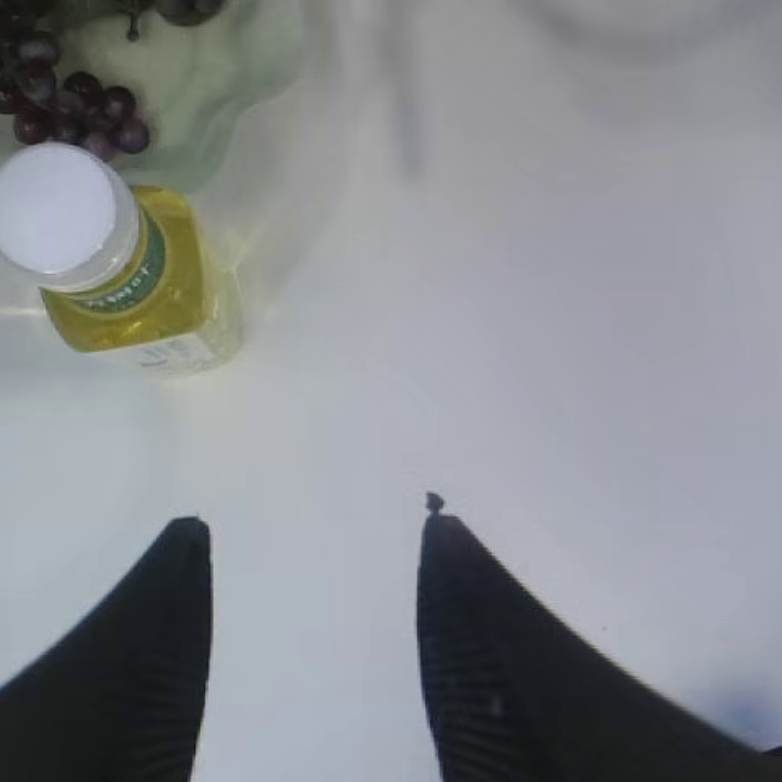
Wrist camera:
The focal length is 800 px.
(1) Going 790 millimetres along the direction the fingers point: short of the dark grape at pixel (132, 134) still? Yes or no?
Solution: No
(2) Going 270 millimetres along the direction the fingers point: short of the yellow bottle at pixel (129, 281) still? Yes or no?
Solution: No
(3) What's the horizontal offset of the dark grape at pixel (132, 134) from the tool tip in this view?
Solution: 3.7 inches to the left or so.
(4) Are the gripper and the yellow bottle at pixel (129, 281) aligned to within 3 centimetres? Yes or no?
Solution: No
